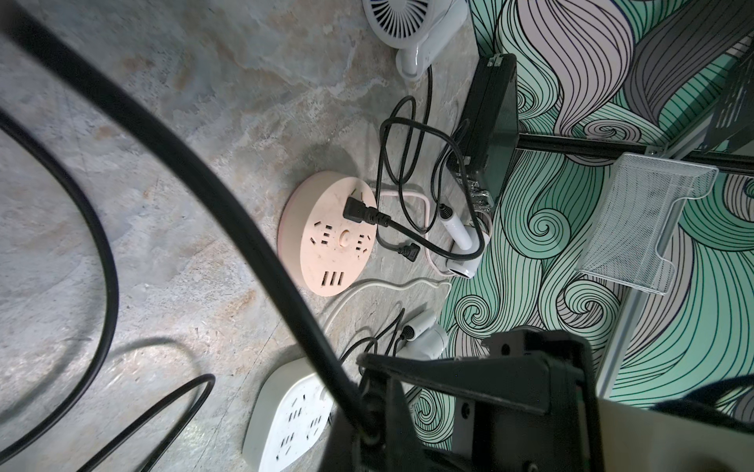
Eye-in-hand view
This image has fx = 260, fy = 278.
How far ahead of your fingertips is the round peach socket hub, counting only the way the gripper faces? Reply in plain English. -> Along where the gripper points, the separation between its tips and the round peach socket hub is 14.1 centimetres.
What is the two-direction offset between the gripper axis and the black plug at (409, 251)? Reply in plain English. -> To line the gripper up with the black plug at (409, 251) in its own frame, it should move 6.2 centimetres to the right and 12.0 centimetres down.
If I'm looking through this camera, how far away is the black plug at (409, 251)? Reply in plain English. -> The distance between the lens and the black plug at (409, 251) is 42.9 centimetres.
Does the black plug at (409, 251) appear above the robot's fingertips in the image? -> Yes.
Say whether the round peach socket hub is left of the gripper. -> Yes.
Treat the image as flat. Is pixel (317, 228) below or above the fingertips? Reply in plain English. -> In the image, pixel (317, 228) is above the fingertips.
